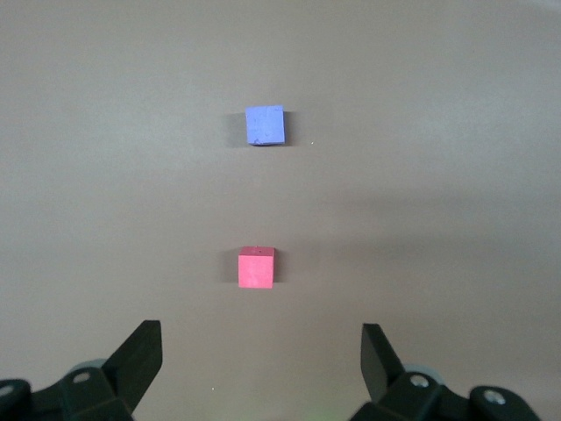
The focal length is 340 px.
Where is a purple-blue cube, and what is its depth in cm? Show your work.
Location: (266, 120)
Endpoints: (264, 106), (266, 144)
Apparent size = √((266 - 264)² + (144 - 106)²) = 38 px
True size ≈ 6.0 cm
Distance = focal length · true size / apparent size = 340 · 6.0 / 38 = 53.7 cm
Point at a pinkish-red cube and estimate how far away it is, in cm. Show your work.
Location: (256, 260)
Endpoints: (256, 246), (256, 288)
Apparent size = 288 - 246 = 42 px
True size ≈ 7.5 cm
Distance = focal length · true size / apparent size = 340 · 7.5 / 42 = 60.7 cm
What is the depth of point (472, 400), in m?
0.10
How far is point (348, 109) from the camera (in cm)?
60.8
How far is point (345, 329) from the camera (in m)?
0.68
